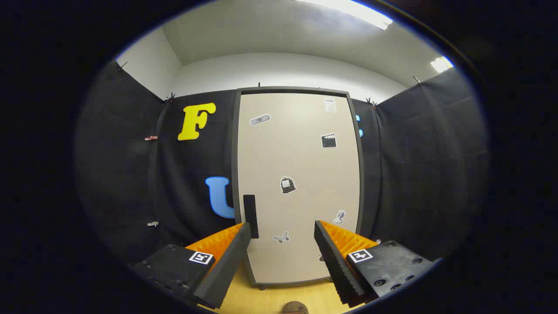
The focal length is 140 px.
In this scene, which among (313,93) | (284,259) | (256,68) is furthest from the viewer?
(256,68)

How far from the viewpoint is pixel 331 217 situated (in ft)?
1.106

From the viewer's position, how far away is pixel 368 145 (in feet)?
3.056

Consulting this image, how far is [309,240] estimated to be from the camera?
1.080 ft

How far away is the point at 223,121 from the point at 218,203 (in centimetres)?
56.6

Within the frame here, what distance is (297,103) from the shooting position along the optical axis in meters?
0.369

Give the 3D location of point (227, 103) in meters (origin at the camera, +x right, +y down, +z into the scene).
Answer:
(-0.368, -0.452, 0.826)

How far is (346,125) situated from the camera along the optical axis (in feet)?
1.198

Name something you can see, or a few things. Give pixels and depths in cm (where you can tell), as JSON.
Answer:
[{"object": "dark vertical handle", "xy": [250, 216], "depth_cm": 32.7}, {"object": "wooden floor", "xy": [270, 301]}]

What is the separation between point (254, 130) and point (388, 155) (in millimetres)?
1010

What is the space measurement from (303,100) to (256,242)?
0.468m

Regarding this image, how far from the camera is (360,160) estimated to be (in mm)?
354

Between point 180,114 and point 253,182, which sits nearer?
point 253,182

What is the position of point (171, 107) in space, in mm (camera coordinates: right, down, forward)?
(-833, -477, 752)

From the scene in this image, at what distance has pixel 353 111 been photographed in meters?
0.372

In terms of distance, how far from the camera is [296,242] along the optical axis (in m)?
0.327

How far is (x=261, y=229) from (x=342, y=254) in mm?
294

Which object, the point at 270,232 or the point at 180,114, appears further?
the point at 180,114
